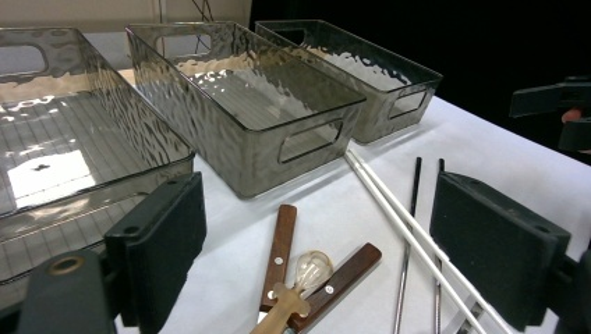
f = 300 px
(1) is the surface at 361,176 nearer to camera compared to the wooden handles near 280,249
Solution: No
